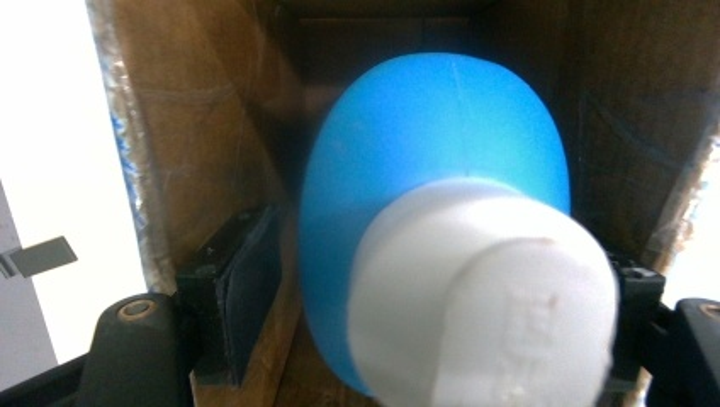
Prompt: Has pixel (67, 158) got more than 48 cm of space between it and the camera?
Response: No.

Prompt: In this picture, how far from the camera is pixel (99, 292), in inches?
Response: I'd say 10.9 in.

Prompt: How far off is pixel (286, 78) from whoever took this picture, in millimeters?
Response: Depth: 161 mm.

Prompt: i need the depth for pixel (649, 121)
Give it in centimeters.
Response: 7.3 cm.

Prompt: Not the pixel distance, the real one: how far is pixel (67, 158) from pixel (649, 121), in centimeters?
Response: Somewhere around 30.7 cm.

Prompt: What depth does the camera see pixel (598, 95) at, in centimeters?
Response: About 8.9 cm.

